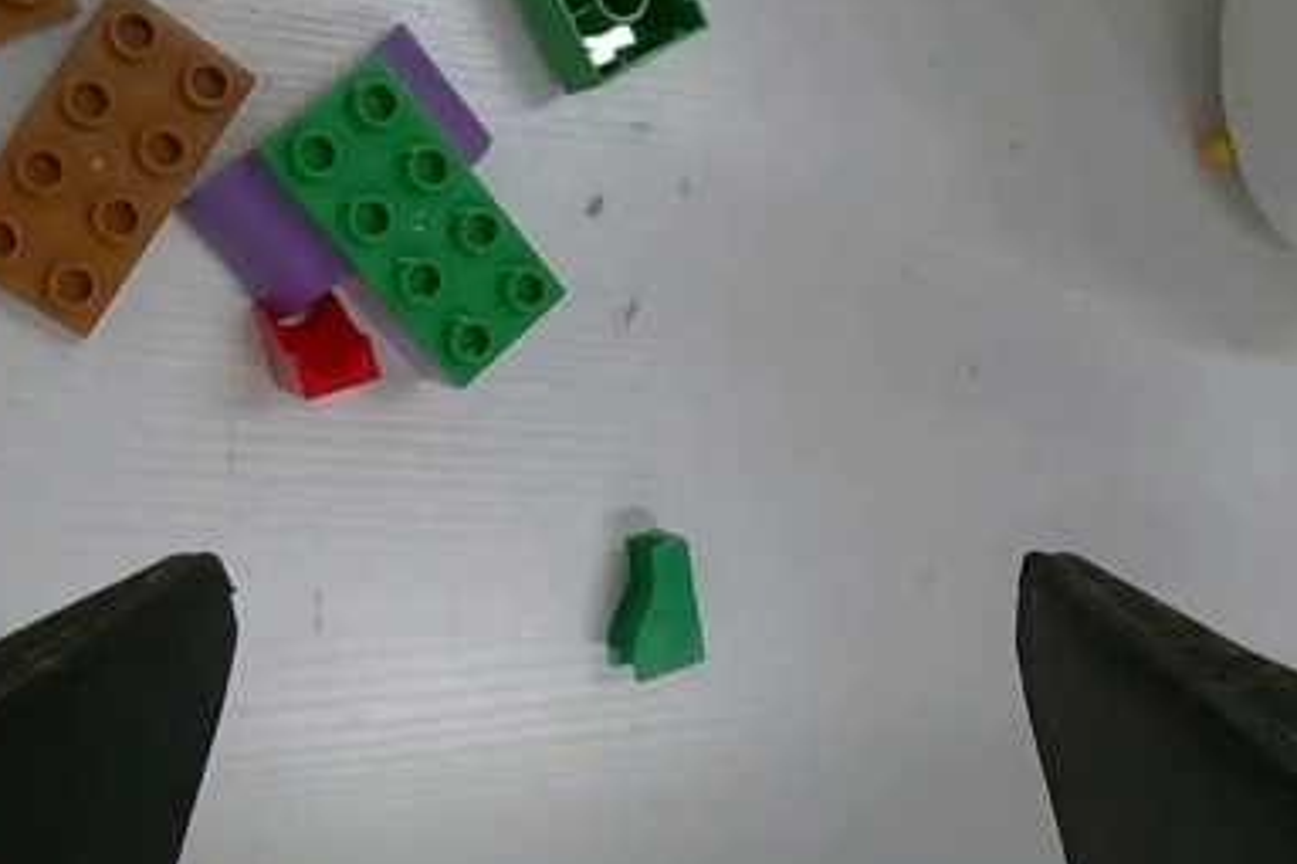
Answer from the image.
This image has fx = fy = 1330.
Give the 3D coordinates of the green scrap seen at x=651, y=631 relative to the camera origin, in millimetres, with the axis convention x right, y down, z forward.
(-3, 47, 321)

